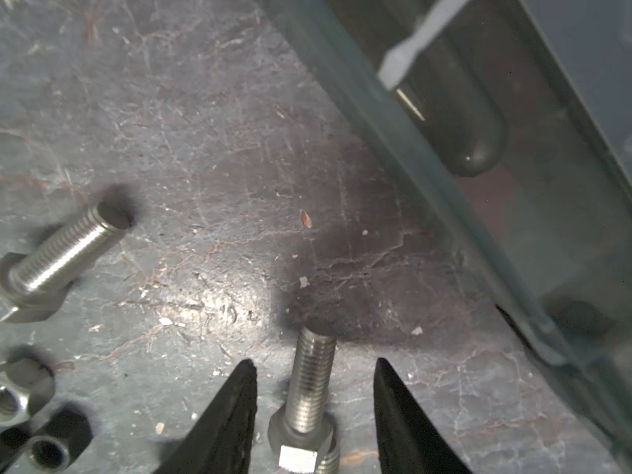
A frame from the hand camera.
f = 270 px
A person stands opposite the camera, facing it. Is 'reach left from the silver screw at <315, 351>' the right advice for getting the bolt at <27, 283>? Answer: no
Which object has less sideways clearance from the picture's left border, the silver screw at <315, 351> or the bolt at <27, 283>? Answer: the bolt
